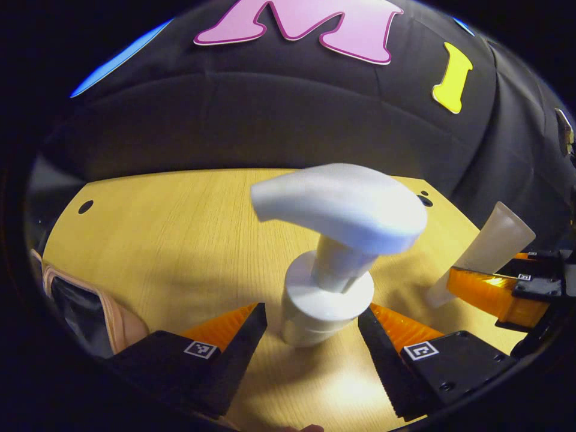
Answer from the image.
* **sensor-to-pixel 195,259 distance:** 22.5 centimetres
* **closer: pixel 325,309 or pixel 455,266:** Pixel 325,309
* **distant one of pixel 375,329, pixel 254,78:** Pixel 254,78
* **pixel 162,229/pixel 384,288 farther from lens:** Pixel 162,229
